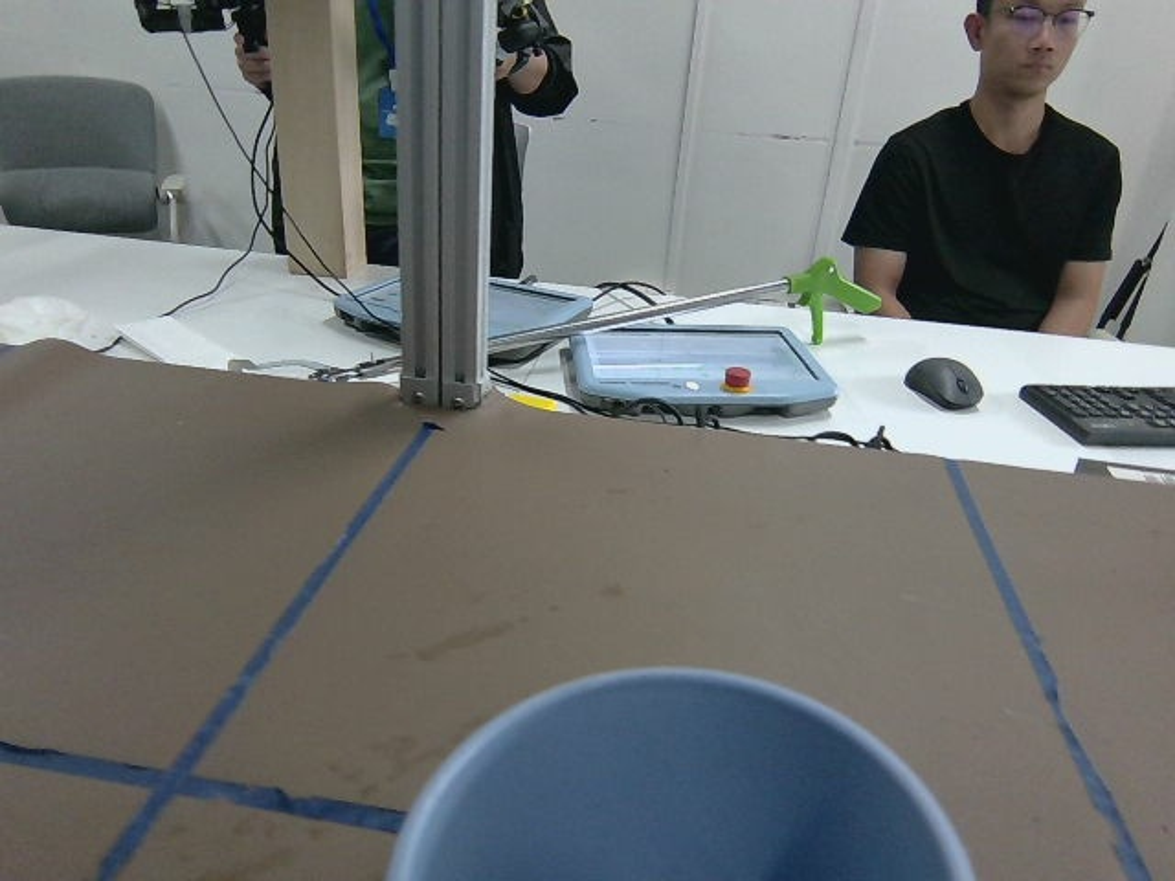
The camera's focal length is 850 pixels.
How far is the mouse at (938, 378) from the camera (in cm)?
100.9
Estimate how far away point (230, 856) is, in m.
0.32
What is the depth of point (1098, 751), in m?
0.40
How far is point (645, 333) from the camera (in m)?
1.08
